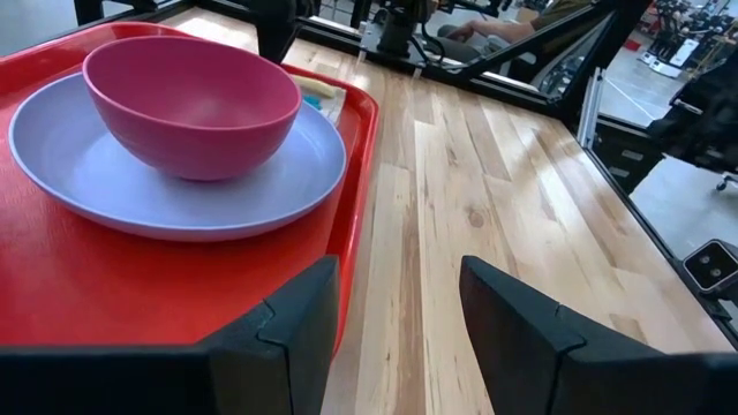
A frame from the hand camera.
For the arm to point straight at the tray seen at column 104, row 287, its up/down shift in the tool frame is 6.5 centimeters down.
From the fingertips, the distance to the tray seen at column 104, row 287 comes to 21.0 centimeters.
